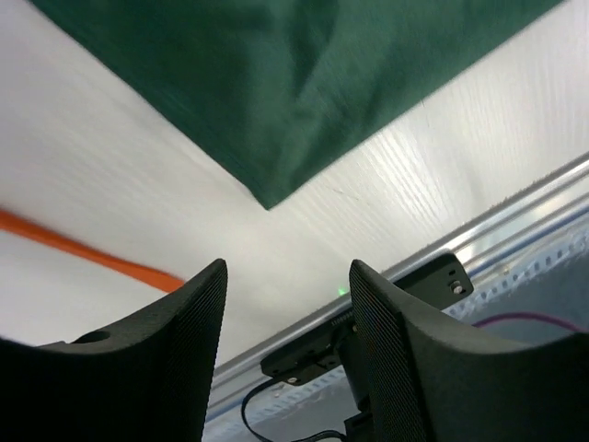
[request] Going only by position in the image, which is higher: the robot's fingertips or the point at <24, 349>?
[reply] The robot's fingertips.
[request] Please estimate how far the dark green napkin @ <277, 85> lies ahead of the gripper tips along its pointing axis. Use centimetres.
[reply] About 7.0 cm.
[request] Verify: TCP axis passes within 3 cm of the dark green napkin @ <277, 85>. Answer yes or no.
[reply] No.
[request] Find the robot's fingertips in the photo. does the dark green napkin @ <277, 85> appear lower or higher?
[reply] Higher.
